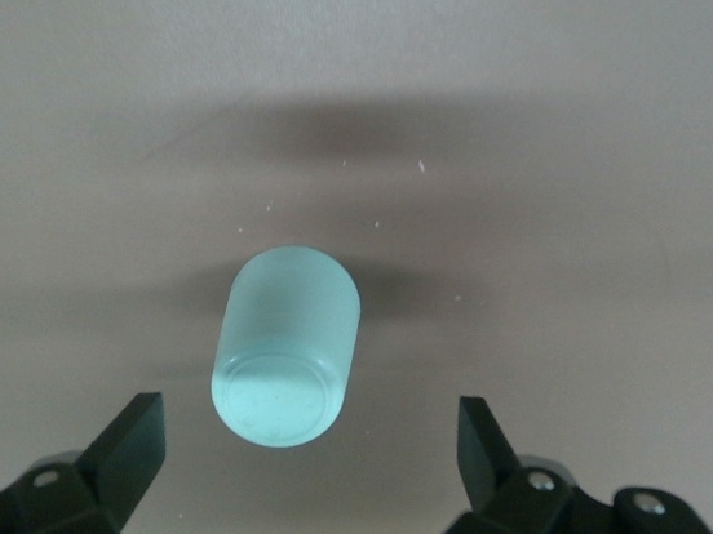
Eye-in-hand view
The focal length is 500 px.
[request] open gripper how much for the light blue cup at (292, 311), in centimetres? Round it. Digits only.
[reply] 6
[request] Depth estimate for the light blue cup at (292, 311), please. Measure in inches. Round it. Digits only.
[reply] 9
